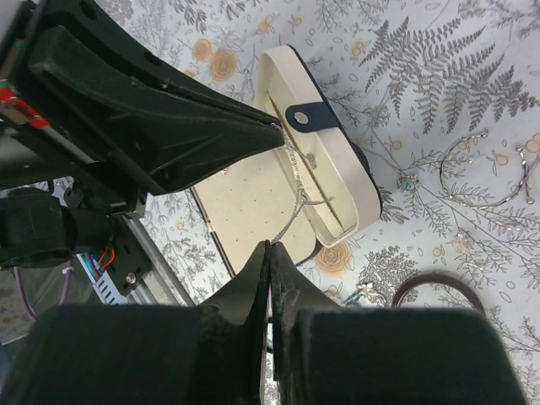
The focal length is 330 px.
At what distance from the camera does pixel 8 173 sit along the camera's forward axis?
170 millimetres

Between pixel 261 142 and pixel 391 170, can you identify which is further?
pixel 391 170

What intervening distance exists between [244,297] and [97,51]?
134 millimetres

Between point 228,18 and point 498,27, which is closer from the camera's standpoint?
point 498,27

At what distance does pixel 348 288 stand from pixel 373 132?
159 mm

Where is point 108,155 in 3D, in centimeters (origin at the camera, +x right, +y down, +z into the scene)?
(-8.2, -2.5, 16.3)

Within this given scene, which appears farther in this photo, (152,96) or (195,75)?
(195,75)

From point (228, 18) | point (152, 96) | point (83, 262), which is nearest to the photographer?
point (152, 96)

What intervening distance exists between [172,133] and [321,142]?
0.328 feet

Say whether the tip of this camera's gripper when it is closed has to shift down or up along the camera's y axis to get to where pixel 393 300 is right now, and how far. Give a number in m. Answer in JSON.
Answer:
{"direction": "down", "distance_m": 0.072}

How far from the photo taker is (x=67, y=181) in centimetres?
50.5

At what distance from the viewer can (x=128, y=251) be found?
45.5cm

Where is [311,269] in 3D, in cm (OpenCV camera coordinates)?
(4.2, 6.8, 35.5)

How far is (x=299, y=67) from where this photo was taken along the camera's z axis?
0.24m

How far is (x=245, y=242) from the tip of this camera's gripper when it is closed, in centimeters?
20.4

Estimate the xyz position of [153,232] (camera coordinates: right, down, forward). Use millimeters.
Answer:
(-162, 36, 449)

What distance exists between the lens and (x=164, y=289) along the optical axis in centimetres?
44.3

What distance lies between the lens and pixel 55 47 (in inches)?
4.88

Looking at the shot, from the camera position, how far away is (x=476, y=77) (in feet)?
0.95

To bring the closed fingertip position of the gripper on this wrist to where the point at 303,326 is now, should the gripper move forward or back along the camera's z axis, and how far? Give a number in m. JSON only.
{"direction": "back", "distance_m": 0.114}

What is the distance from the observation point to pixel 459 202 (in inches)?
11.65

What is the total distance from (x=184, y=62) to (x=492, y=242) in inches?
15.86

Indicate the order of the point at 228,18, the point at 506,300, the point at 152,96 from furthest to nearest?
the point at 228,18, the point at 506,300, the point at 152,96

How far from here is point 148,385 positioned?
30 mm

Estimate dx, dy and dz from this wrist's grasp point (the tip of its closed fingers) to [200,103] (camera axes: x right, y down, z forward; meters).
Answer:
(-0.037, -0.072, 0.023)

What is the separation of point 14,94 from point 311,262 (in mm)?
290

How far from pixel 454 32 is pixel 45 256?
1.580ft
